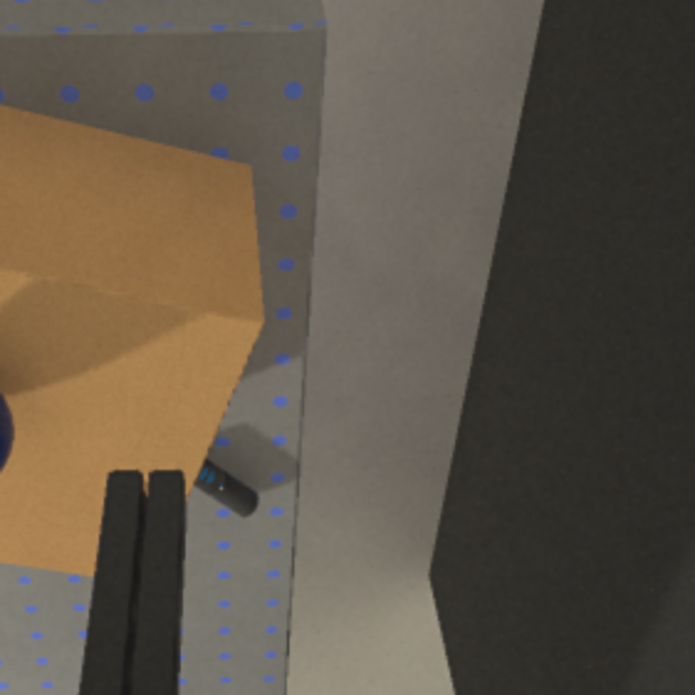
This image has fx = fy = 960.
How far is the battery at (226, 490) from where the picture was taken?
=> I'd estimate 0.483 m.
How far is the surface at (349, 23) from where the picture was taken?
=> I'd estimate 1.088 m.
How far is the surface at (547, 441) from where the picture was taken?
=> I'd estimate 1.187 m.
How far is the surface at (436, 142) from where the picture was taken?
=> I'd estimate 1.219 m.
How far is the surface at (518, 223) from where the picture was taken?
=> I'd estimate 1.244 m.
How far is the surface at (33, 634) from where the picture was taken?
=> I'd estimate 0.575 m.
